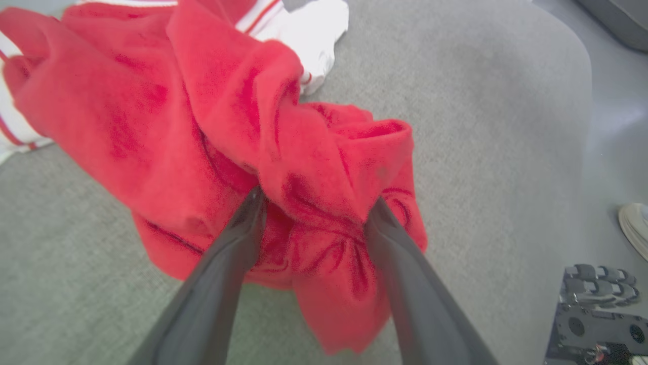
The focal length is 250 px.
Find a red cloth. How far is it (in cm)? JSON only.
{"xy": [158, 94], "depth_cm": 11.7}
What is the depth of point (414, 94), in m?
0.199
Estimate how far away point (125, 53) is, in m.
0.136
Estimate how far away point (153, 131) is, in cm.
10.6
